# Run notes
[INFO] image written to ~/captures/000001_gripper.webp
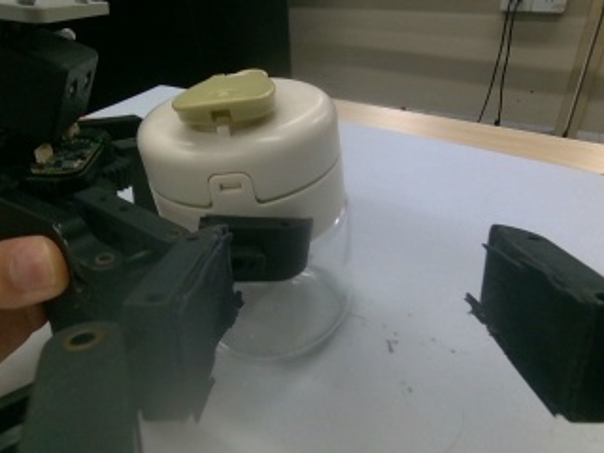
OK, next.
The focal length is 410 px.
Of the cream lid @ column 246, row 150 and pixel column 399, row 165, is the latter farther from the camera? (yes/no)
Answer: Yes
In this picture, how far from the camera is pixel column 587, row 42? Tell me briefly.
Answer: Maybe 1.127 m.
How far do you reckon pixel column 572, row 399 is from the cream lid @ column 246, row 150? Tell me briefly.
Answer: 0.108 m or so.
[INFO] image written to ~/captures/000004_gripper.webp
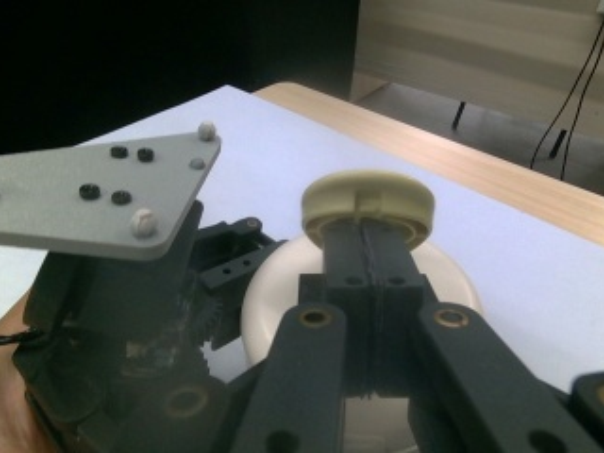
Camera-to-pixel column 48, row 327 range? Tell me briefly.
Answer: Pixel column 48, row 327 sits about 0.110 m away.
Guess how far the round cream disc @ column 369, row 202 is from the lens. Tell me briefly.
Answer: It's about 0.103 m away.
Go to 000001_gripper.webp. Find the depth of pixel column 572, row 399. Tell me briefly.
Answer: Pixel column 572, row 399 sits about 0.071 m away.
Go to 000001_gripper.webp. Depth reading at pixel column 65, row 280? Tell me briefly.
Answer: Looks like 0.123 m.
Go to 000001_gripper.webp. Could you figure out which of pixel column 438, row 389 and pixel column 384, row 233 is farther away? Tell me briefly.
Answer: Pixel column 384, row 233 is the farther one.
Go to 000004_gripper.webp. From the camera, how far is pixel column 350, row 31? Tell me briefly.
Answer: Looks like 1.181 m.
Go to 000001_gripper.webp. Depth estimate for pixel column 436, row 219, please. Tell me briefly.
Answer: Roughly 0.277 m from the viewpoint.
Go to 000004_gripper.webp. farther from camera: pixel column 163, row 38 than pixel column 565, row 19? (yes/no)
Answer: No
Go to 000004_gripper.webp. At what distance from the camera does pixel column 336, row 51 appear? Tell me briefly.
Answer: Depth: 1.178 m.
